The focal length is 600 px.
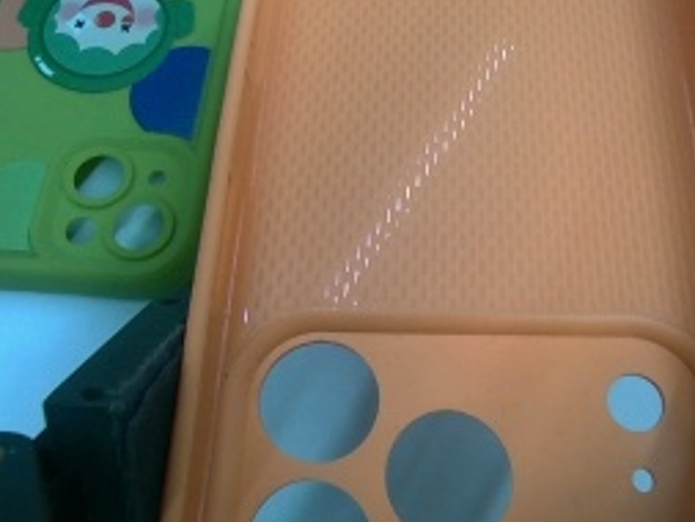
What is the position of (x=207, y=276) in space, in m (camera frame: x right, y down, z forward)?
(-0.018, 0.002, 0.078)

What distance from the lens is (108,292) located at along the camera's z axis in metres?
0.15

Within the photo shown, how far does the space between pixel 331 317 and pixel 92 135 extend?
0.11 metres

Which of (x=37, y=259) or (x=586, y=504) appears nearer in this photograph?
(x=586, y=504)

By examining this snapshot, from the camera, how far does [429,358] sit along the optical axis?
0.07 m

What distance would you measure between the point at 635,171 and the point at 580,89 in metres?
0.02

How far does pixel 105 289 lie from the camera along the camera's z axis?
0.15 m

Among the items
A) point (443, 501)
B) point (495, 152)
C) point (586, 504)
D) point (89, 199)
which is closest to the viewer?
point (586, 504)

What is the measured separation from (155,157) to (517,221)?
10.8cm

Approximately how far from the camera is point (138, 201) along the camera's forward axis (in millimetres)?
155

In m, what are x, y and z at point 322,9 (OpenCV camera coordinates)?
(-0.004, -0.041, 0.099)

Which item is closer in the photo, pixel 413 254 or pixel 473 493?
pixel 413 254

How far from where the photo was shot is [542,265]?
8.0 centimetres

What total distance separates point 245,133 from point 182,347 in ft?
0.11

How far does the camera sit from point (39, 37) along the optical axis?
0.575 ft

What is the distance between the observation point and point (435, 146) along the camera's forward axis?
0.09 metres

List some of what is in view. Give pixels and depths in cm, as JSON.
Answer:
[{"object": "green phone case", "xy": [59, 125], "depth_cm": 16.5}]

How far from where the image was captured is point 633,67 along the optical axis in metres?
0.09
